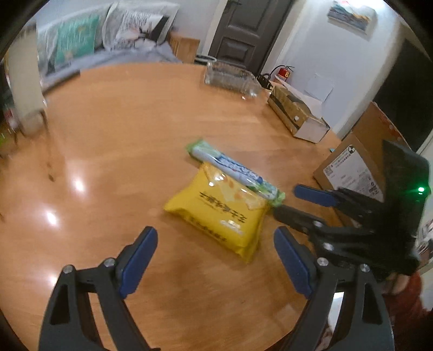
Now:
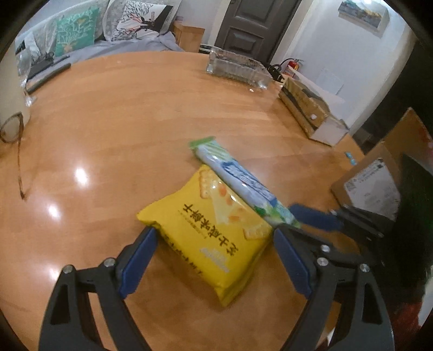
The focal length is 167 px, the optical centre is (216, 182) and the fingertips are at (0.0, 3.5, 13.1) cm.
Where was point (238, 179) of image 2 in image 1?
[230, 168]
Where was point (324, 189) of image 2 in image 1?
[307, 176]
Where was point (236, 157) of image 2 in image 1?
[227, 152]
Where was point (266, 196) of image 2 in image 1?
[253, 177]
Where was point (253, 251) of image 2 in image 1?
[257, 218]
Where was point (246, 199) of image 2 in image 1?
[239, 181]
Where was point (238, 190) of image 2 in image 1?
[232, 176]
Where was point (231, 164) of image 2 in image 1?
[221, 157]
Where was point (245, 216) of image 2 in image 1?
[244, 194]
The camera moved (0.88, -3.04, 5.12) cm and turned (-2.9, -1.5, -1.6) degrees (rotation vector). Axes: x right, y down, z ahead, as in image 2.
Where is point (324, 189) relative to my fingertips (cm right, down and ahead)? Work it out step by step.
Match in image 1: (307, 176)
Lens distortion: too large to triangulate
Estimated depth ≈ 21.8 cm
Right of the camera ≈ 16.7 cm
Down from the camera ≈ 1.1 cm
From the fingertips = (right, down, depth) - fingertips = (16.7, 1.1, 21.8) - (0.0, 3.5, 13.1) = (16.7, -2.4, 8.7) cm
Would the fingertips close on that exact spot? no
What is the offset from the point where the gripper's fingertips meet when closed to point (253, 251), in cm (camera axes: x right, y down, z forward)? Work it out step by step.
Match in image 1: (257, 218)
Lens distortion: too large to triangulate
Estimated depth ≈ 12.2 cm
Right of the camera ≈ 3.0 cm
Down from the camera ≈ 5.5 cm
From the fingertips = (right, down, depth) - fingertips = (3.0, 5.5, 12.2) - (0.0, 3.5, 13.1) = (3.0, 2.0, -0.9) cm
Would the fingertips close on that exact spot? maybe
